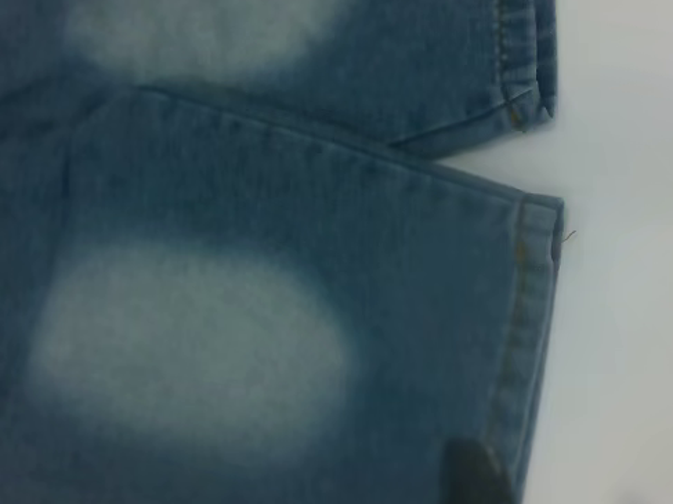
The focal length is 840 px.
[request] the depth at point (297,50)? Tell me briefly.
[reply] Looking through the camera, point (297,50) is about 0.437 meters away.
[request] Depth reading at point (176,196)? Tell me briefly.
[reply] Point (176,196) has a depth from the camera of 0.423 meters.
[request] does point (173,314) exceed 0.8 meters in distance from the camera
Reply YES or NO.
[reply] NO
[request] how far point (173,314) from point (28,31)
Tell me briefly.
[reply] Measured in 3D, the distance from point (173,314) to point (28,31) is 0.195 meters.
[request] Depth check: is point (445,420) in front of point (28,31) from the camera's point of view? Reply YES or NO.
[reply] YES
